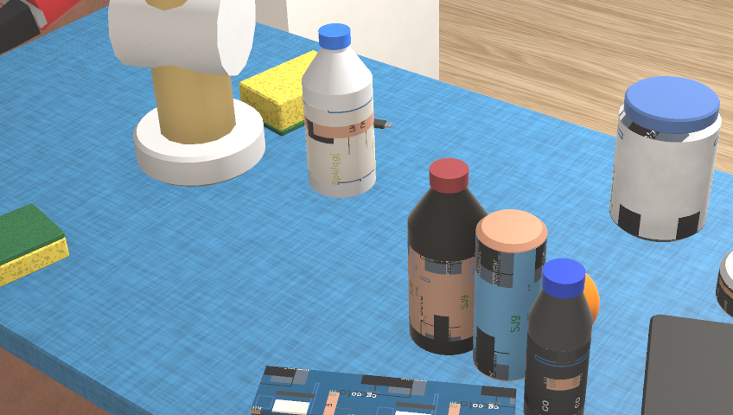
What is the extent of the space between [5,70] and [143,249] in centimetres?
43.8

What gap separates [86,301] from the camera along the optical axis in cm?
102.5

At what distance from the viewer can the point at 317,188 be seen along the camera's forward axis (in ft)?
3.783

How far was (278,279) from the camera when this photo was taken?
1.041 meters

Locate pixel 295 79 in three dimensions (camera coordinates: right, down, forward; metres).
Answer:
(-0.078, -0.140, 1.270)

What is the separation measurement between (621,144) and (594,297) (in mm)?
172

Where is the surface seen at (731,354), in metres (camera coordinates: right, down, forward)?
(0.289, 0.116, 0.922)

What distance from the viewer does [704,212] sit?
1064 mm

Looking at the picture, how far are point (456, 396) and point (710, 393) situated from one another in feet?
0.648

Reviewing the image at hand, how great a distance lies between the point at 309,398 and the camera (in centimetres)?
85.9

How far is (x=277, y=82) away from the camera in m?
1.265

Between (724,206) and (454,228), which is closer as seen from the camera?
(454,228)

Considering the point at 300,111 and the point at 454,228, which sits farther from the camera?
the point at 300,111

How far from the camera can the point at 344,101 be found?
42.82 inches

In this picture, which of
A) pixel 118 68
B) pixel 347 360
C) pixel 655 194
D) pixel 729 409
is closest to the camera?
pixel 729 409

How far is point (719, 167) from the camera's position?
2.421 metres

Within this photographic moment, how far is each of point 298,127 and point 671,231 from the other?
16.51 inches
